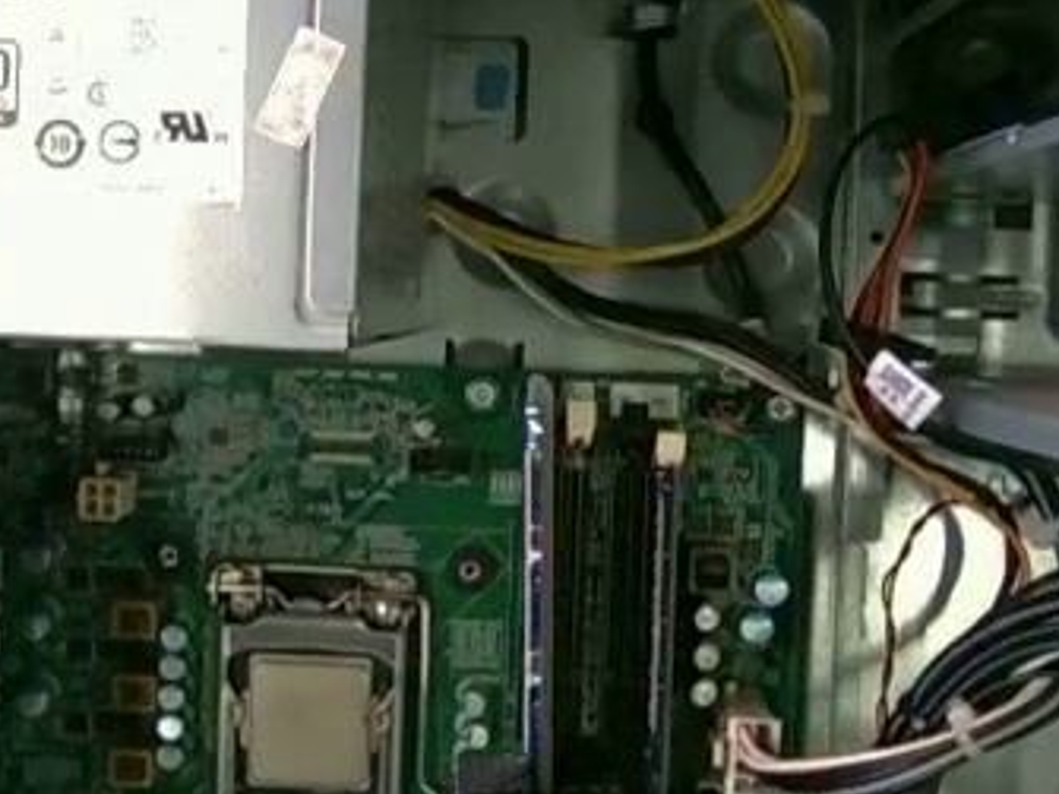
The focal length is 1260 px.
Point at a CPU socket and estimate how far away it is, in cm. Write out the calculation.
Pixel: (314, 643)
Opposite edges: (223, 699), (410, 707)
Span in the image = √((410 - 223)² + (707 - 699)²) = 187 px
Real span ≈ 4.5 cm
Distance from the camera = focal length × real span / span in the image = 1260 × 4.5 / 187 = 30.3 cm
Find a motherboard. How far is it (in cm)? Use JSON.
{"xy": [194, 615], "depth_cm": 30.9}
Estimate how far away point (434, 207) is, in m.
0.295
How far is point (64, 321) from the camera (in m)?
0.170
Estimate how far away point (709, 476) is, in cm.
30.6
